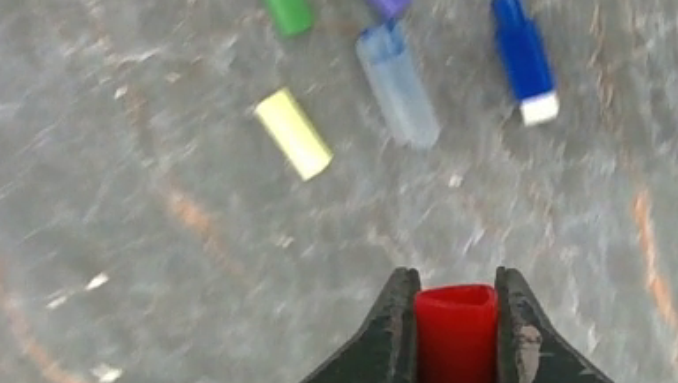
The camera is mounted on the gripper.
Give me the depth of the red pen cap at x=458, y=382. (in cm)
That's 11.5 centimetres.
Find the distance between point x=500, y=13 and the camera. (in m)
Its depth is about 0.231 metres.
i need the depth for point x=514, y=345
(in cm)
The camera is 9.9 centimetres from point x=514, y=345.
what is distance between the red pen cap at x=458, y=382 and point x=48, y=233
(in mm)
It comes to 251 millimetres.
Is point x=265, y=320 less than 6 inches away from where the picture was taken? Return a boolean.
false
